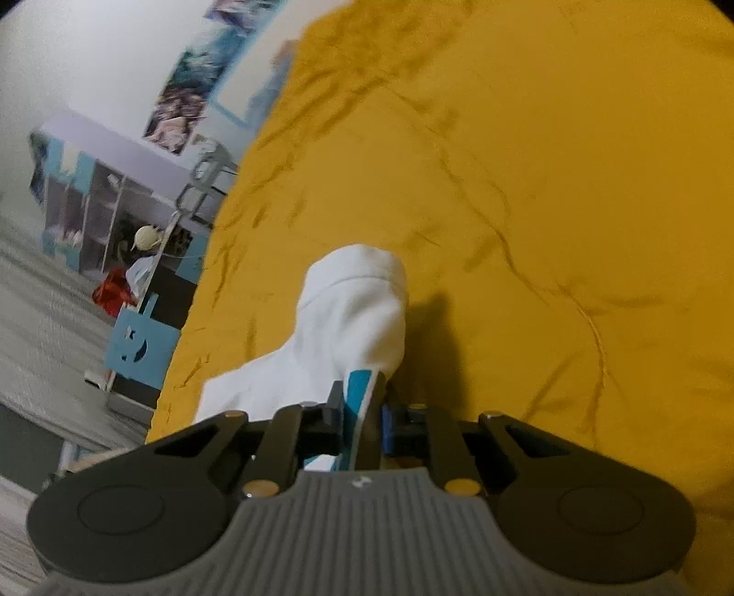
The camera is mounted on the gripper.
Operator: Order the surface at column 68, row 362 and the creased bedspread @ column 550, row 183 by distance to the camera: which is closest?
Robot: The creased bedspread @ column 550, row 183.
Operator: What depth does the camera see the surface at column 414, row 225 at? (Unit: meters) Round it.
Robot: 0.23 meters.
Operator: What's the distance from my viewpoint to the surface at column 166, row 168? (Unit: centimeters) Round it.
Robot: 165 centimeters.
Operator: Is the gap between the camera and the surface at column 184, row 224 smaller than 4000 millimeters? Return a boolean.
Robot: True
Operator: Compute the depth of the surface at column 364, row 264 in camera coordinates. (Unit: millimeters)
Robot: 151 millimeters.
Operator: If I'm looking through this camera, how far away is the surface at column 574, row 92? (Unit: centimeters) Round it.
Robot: 15 centimeters.
